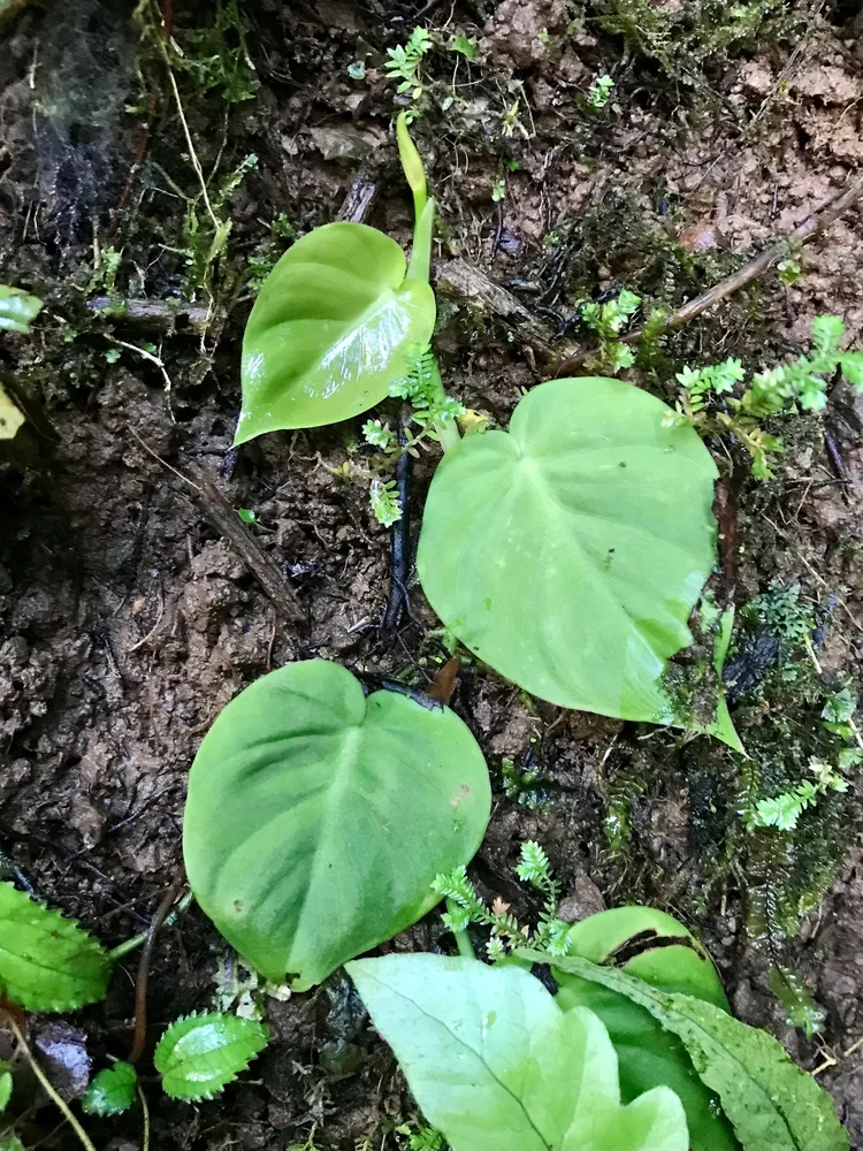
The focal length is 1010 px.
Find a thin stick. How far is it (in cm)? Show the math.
Pixel: (237, 538)
Opposite edges: (131, 427), (304, 618)
Apparent size = √((304 − 131)² + (618 − 427)²) = 258 px
Physical size ≈ 6.5 cm
Depth = focal length × physical size ÷ apparent size = 1010 × 6.5 ÷ 258 = 25.4 cm
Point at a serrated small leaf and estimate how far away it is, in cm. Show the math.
Pixel: (207, 1053)
Opposite edges: (161, 1075), (264, 1026)
Apparent size = √((264 − 161)² + (1075 − 1026)²) = 114 px
Physical size ≈ 2.6 cm
Depth = focal length × physical size ÷ apparent size = 1010 × 2.6 ÷ 114 = 23.0 cm
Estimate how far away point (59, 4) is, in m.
0.237
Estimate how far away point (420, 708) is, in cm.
24.6
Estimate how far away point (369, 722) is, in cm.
24.7
